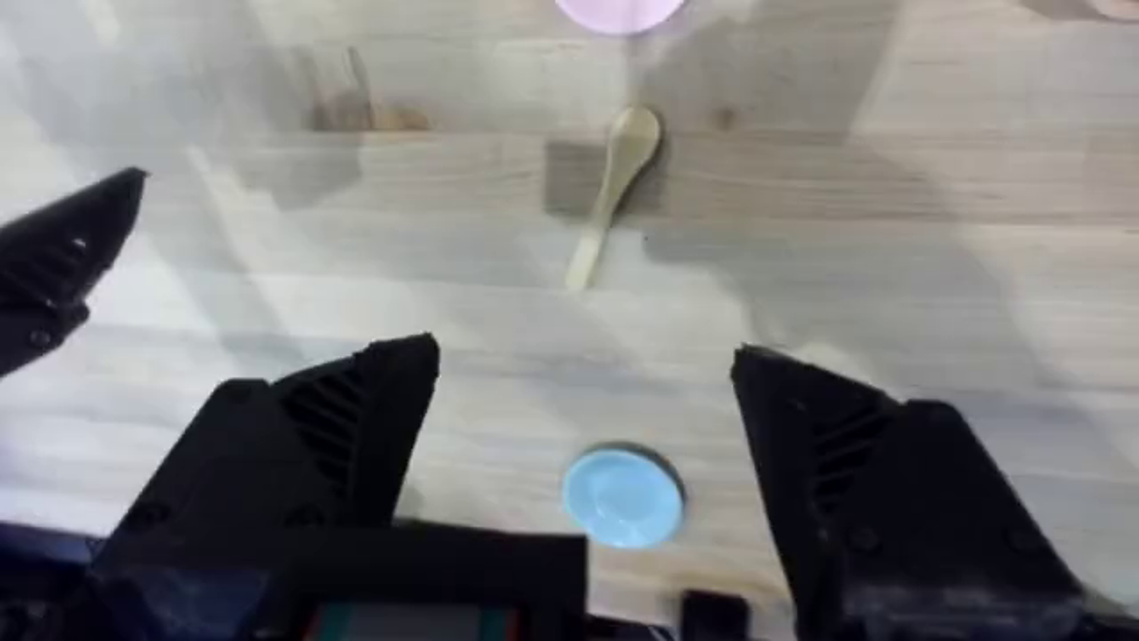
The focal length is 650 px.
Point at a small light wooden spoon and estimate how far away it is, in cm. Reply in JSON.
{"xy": [634, 132], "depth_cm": 33.7}
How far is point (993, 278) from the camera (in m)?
0.332
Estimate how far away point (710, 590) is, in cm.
46.9
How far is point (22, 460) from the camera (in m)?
0.571
